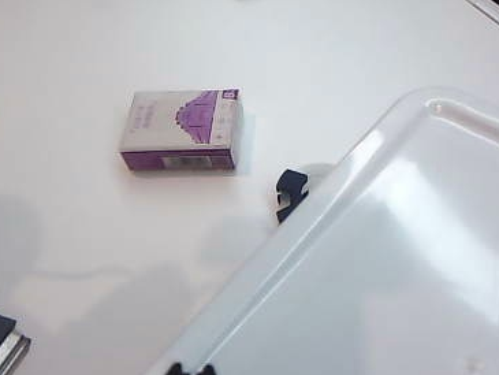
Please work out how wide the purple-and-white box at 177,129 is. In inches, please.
2.1 inches

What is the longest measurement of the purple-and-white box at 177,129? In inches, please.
3.0 inches

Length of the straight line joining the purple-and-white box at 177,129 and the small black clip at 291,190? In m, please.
0.087 meters

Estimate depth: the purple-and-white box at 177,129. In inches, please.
15.9 inches

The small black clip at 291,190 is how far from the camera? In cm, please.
37.6 centimeters

